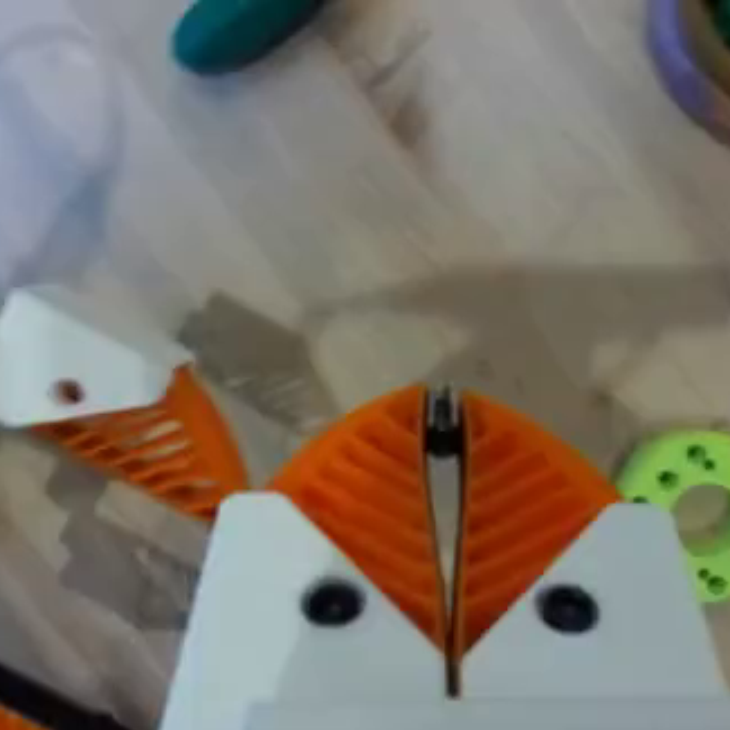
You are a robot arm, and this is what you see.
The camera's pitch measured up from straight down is 7°.
